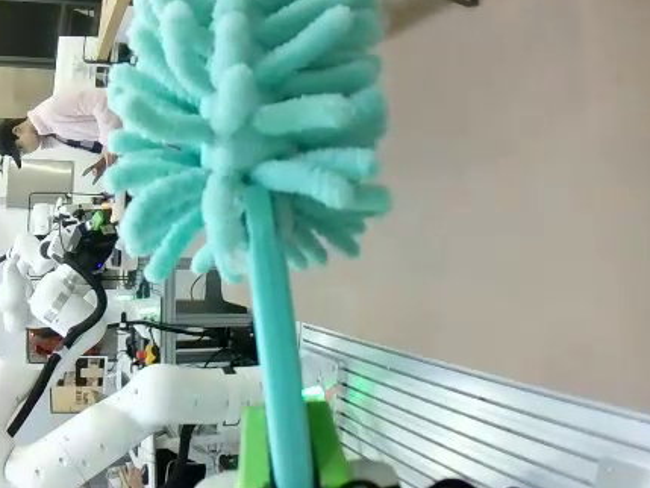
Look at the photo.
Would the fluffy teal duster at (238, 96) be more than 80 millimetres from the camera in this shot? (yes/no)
yes

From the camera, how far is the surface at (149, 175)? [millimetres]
136 millimetres

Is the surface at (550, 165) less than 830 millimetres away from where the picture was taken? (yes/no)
yes

